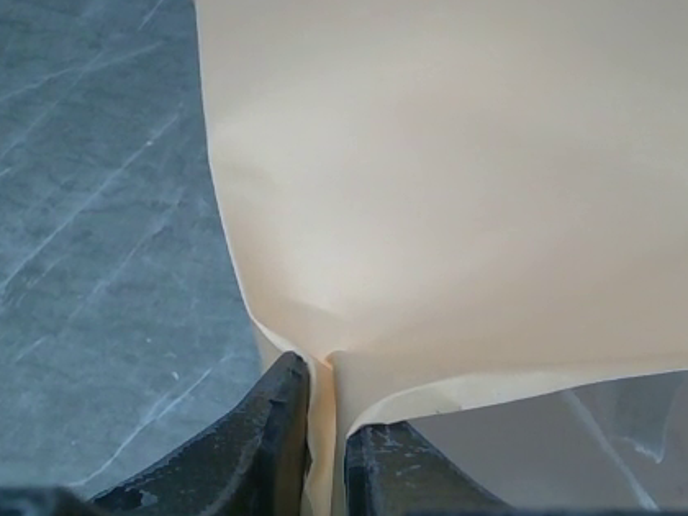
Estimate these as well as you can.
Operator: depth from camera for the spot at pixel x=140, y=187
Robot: roughly 36.4 cm
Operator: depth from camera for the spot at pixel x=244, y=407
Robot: roughly 10.7 cm
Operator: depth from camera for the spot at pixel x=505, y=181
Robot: roughly 21.1 cm
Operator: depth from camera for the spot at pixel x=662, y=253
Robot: roughly 19.9 cm
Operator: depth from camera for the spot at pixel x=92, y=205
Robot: roughly 36.5 cm
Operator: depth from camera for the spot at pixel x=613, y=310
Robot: roughly 19.2 cm
